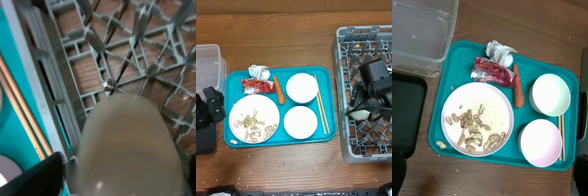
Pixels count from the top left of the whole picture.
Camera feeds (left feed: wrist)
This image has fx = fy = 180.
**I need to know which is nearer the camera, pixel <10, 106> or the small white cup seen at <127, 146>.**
small white cup seen at <127, 146>

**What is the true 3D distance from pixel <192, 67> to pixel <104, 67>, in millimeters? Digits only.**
121

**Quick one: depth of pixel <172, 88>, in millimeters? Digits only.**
230

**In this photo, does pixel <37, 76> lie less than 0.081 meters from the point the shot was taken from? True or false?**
false

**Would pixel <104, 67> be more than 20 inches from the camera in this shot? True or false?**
false

